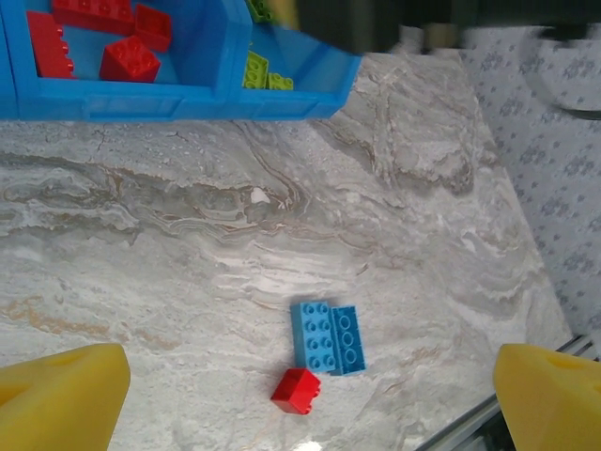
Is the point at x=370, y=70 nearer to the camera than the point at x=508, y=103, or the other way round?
point at x=370, y=70

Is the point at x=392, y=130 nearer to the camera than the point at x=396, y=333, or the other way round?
point at x=396, y=333

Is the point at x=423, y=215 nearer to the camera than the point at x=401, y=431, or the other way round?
point at x=401, y=431

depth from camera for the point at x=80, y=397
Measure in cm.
7.6

